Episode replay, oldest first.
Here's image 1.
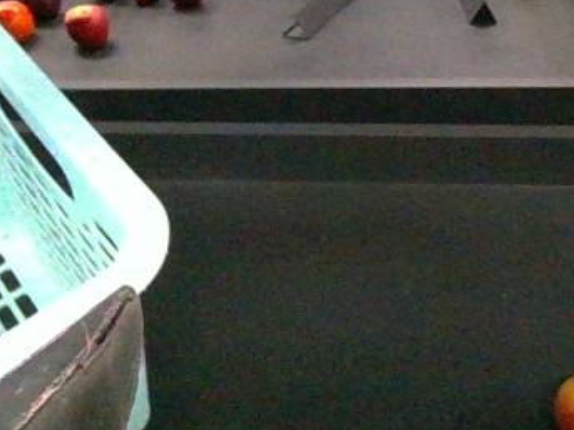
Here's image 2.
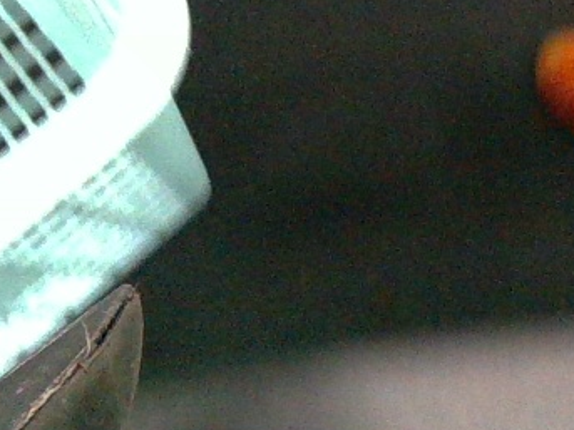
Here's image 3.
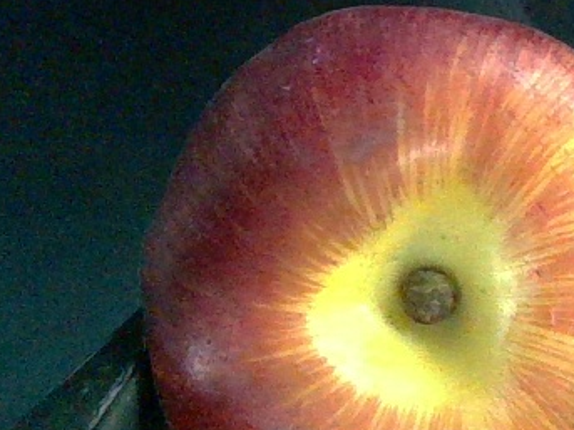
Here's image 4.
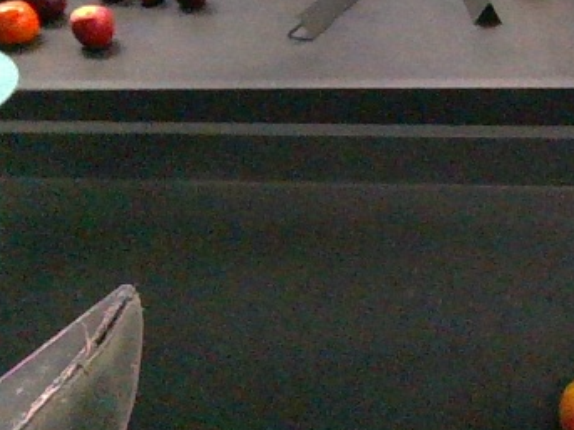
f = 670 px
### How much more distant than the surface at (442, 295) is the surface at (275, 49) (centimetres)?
49.4 centimeters.

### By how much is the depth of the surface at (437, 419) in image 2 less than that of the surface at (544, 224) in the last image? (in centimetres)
33.5 centimeters.

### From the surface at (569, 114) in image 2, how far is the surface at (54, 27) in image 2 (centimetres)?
34.3 centimeters.

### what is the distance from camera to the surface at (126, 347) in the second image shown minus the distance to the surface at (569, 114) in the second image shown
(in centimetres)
-34.1 centimeters.

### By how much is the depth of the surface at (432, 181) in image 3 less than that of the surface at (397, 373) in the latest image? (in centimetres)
51.8 centimeters.

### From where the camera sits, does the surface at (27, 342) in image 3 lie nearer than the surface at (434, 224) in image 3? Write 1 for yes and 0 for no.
0

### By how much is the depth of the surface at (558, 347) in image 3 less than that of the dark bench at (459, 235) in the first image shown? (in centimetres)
65.9 centimeters.

